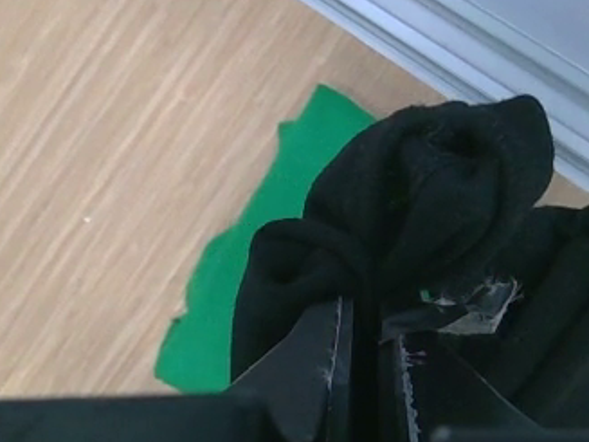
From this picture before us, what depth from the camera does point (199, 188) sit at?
1.407 feet

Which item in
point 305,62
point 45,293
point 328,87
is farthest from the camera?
point 45,293

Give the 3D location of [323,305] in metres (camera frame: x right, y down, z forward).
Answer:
(0.005, 0.014, 0.117)

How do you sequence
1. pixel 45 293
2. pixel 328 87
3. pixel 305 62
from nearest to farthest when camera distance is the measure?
pixel 328 87
pixel 305 62
pixel 45 293

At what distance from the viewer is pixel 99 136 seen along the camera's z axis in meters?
0.456

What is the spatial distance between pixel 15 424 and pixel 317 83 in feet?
1.263

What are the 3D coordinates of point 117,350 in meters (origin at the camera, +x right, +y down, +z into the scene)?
(-0.103, 0.077, 0.436)

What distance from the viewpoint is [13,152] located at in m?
0.477

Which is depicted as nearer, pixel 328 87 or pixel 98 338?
pixel 328 87

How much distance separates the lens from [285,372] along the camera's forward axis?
0.300 feet

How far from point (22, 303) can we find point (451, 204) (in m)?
0.393

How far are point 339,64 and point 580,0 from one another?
0.461ft

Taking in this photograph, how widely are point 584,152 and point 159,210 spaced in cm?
25.0

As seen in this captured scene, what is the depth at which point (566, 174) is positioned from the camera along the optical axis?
1.213ft

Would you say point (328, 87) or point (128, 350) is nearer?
point (328, 87)

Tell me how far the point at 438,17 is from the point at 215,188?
0.171 metres

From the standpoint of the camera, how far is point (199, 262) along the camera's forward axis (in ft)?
1.350

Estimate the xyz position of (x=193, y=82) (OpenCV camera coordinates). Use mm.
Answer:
(-60, -84, 438)

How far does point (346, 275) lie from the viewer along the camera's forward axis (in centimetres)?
11.9

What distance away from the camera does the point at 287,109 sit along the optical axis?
1.362 feet

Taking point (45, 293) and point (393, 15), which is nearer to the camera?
point (393, 15)

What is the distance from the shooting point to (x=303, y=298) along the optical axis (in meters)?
0.123

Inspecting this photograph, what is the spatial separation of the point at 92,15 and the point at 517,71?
10.69 inches
